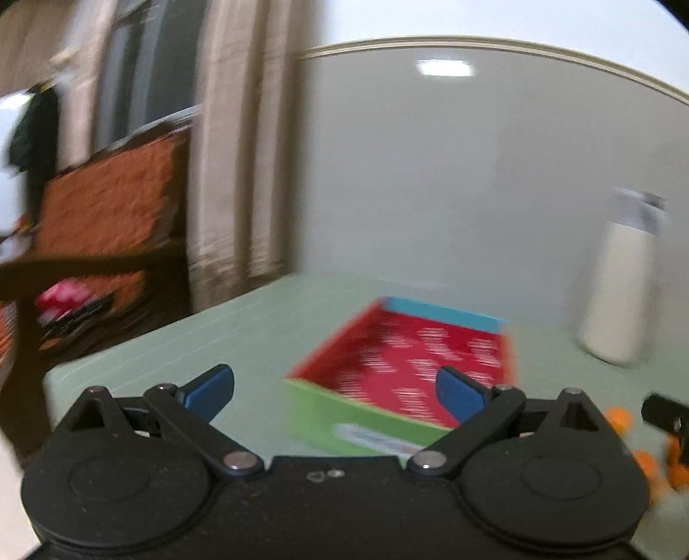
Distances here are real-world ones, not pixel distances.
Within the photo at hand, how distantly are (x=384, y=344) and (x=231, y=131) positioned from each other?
20.26 inches

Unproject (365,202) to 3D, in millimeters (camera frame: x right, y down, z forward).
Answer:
(55, -181, 640)

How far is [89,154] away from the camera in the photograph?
1240mm

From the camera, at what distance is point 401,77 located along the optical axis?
53.9 centimetres

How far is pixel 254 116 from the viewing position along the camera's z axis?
59.4 cm

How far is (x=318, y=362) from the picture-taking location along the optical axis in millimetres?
268

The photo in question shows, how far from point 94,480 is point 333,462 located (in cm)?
5.1

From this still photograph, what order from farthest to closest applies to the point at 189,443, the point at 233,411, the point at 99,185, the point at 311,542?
the point at 99,185 → the point at 233,411 → the point at 189,443 → the point at 311,542

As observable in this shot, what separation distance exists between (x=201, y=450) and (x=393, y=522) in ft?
0.143

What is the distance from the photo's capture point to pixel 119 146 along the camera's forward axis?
2.994ft

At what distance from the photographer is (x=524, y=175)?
485 millimetres

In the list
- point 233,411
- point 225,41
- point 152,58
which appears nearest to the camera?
point 233,411

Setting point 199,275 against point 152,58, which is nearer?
point 199,275

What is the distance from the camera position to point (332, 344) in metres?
0.290

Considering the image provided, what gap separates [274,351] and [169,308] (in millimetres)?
486

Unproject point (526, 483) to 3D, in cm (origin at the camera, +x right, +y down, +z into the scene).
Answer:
(3.6, 3.7, 4.6)

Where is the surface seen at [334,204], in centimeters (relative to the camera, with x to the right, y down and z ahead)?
(-0.8, -18.5, 67.1)

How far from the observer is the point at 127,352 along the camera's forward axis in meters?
0.324

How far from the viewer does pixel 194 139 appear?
66.0cm

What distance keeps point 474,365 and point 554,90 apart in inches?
20.68

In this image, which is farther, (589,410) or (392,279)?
(392,279)

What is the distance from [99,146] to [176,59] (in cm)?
78.3

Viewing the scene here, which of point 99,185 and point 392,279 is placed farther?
point 99,185
